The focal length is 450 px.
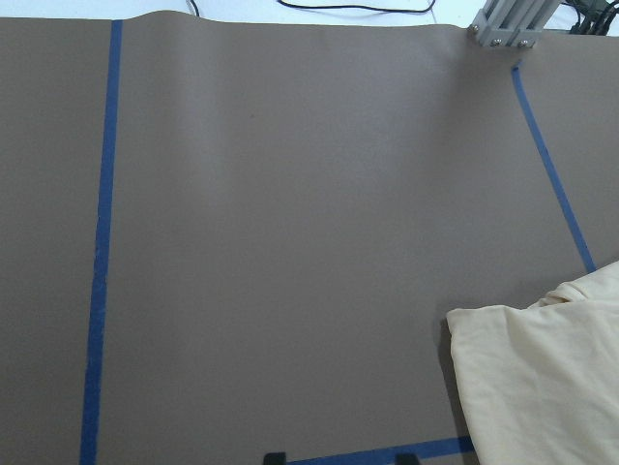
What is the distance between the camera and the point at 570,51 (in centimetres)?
50.5

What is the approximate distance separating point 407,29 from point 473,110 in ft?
0.389

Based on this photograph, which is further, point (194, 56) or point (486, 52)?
point (486, 52)

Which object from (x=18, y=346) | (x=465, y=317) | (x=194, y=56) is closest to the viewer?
(x=18, y=346)

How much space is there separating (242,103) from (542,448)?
362mm

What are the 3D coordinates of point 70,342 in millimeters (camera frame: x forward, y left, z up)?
(302, 161, -72)

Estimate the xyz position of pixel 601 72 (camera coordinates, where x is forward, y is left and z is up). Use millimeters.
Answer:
(498, -324, 181)

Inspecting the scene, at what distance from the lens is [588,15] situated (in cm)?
64.0

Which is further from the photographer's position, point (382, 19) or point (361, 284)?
point (382, 19)

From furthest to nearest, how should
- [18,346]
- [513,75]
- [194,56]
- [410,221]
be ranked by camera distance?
[513,75] > [194,56] > [410,221] > [18,346]

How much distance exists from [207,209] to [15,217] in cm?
13.9

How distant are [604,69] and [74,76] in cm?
54.8

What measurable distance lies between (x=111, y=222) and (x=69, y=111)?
4.45 inches

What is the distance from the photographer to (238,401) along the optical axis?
0.990 ft

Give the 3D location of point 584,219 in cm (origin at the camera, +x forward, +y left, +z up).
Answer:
(40.8, -25.0, 1.4)

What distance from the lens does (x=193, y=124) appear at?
0.391 metres

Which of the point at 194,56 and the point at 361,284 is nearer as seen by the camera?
the point at 361,284

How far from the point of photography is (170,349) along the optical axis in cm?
31.0

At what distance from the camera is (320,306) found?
1.108 ft

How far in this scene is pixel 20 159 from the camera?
35.3 centimetres

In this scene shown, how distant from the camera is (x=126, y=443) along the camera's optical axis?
0.282m

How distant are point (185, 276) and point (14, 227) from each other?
13.0 cm

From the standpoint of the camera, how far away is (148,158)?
371mm
